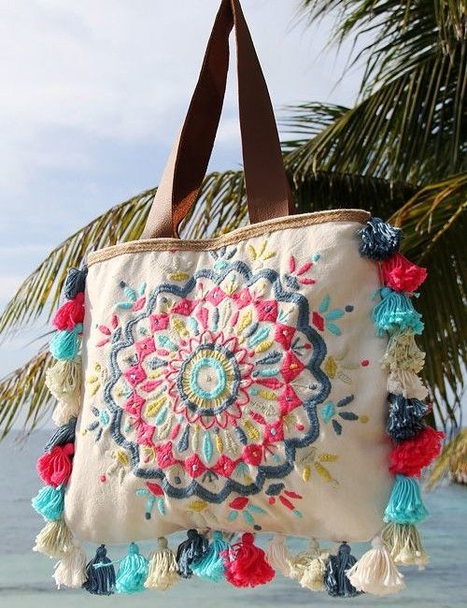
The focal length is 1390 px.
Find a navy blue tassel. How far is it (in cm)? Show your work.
Pixel: (339, 573)
Edge pixels: (339, 597), (343, 542)
Span in the image = √((343 - 339)² + (597 - 542)²) = 55 px
Real span ≈ 6.4 cm
Distance = focal length × real span / span in the image = 1390 × 6.4 / 55 = 161.7 cm
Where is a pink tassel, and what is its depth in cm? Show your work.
Pixel: (247, 563)
Edge pixels: (233, 544), (261, 584)
Span in the image = √((261 - 233)² + (584 - 544)²) = 49 px
Real span ≈ 5.8 cm
Distance = focal length × real span / span in the image = 1390 × 5.8 / 49 = 164.5 cm
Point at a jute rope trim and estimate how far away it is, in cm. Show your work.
Pixel: (230, 237)
Edge pixels: (87, 259), (367, 211)
Span in the image = √((367 - 87)² + (259 - 211)²) = 284 px
Real span ≈ 35.2 cm
Distance = focal length × real span / span in the image = 1390 × 35.2 / 284 = 172.3 cm
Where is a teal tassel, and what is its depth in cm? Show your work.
Pixel: (212, 560)
Edge pixels: (205, 580), (221, 532)
Span in the image = √((221 - 205)² + (580 - 532)²) = 51 px
Real span ≈ 6.2 cm
Distance = focal length × real span / span in the image = 1390 × 6.2 / 51 = 169.0 cm
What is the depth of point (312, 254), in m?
1.67
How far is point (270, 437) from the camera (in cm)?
165.2
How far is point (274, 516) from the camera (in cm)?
166.4
